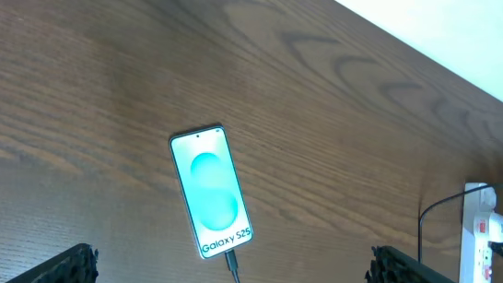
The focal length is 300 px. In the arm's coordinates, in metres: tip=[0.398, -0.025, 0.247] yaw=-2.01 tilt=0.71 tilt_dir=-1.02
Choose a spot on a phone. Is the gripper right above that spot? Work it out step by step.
Phone: at (200, 151)
Going straight down, the gripper lands at: (130, 213)
Gap right in the picture ≈ 0.074 m
Gap up in the picture ≈ 0.071 m
Picture right, in the arm's axes = (cos(yaw), sin(yaw)) = (cos(-2.01), sin(-2.01)) = (-0.425, -0.905)
Picture up, in the arm's axes = (-sin(yaw), cos(yaw)) = (0.905, -0.425)
Move = gap right × picture right + gap up × picture up = 0.074 × (-0.425, -0.905) + 0.071 × (0.905, -0.425) = (0.033, -0.097) m
Goal = tip + move = (0.398, -0.025) + (0.033, -0.097) = (0.431, -0.122) m
Distance to move = √(0.033² + (-0.097)²) = 0.102 m
Lined up (within 0.02 m)? 0.102 ≥ 0.02, so no
